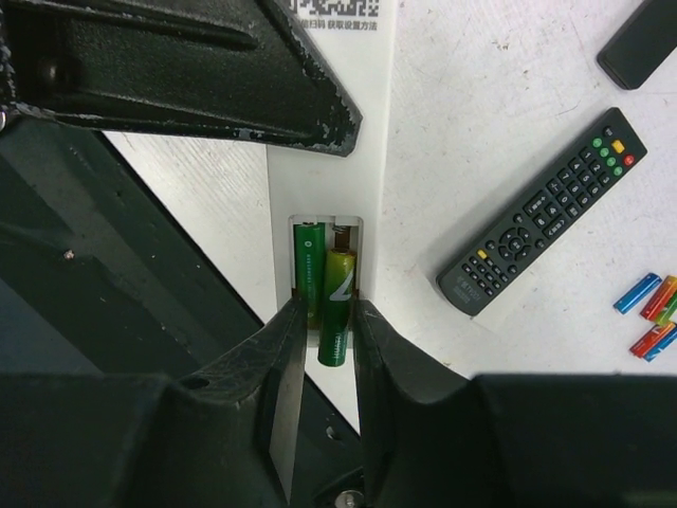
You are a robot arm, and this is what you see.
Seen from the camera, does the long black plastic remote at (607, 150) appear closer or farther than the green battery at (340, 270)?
farther
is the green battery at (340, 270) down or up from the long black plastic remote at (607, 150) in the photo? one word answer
down
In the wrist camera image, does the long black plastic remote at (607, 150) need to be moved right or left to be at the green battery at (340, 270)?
left
